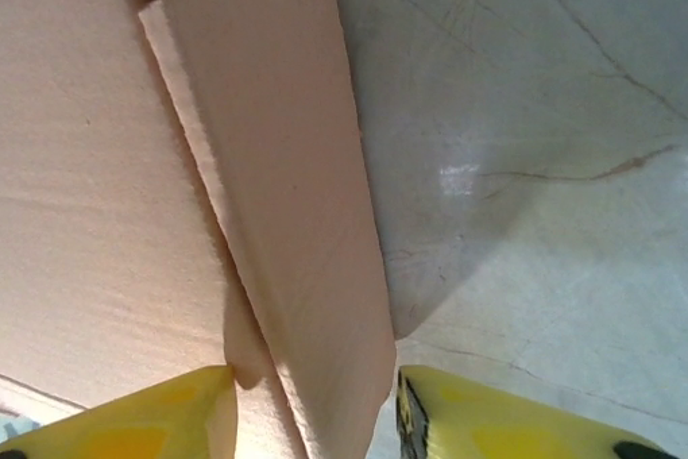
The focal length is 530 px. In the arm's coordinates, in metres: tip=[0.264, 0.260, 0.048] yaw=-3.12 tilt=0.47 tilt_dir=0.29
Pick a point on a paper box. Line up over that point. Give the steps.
Paper box: at (126, 195)
Where the gripper would land: (315, 393)
Offset right in the picture ≈ -0.029 m
Offset up in the picture ≈ 0.037 m
Picture right, in the arm's axes = (cos(yaw), sin(yaw)) = (cos(-3.12), sin(-3.12)) = (-1.000, -0.022)
Picture up, in the arm's axes = (-sin(yaw), cos(yaw)) = (0.022, -1.000)
Move = offset right * picture right + offset up * picture up = -0.029 * (-1.000, -0.022) + 0.037 * (0.022, -1.000) = (0.030, -0.036) m
Goal = tip + move = (0.264, 0.260) + (0.030, -0.036) = (0.294, 0.224) m
Distance to move = sqrt(0.030^2 + (-0.036)^2) = 0.047 m
Lined up before the move (within 0.02 m)? 0.047 >= 0.02, so no
